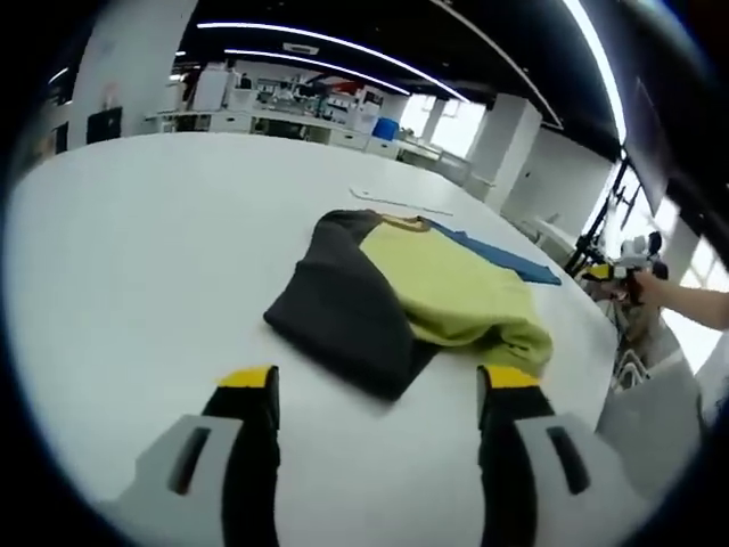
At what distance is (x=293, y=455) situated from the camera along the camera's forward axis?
0.10 m

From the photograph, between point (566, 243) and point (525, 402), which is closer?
point (525, 402)

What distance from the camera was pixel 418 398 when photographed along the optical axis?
0.550 ft

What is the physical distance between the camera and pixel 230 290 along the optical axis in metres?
0.19

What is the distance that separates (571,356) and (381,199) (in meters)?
0.49

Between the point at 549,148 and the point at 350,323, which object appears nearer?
the point at 350,323

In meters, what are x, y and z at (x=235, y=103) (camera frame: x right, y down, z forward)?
(-1.302, -1.518, 1.547)

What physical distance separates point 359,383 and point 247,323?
0.329ft

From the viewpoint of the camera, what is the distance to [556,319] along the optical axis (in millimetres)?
359

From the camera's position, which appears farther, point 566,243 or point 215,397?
point 566,243

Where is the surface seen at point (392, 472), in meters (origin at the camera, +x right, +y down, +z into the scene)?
(0.011, 0.132, 0.112)

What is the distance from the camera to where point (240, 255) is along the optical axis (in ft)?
0.75

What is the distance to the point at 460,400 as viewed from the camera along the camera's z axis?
0.17m

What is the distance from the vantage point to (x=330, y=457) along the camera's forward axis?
0.365 feet

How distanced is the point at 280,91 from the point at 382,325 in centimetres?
660.8

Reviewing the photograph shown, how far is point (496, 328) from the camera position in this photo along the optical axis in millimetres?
221

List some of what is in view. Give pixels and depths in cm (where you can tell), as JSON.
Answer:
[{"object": "white table", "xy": [137, 251]}, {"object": "thin pale strip", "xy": [393, 203], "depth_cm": 52.7}, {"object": "long blue template", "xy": [507, 258], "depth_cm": 50.5}]

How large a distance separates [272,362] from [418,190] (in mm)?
675
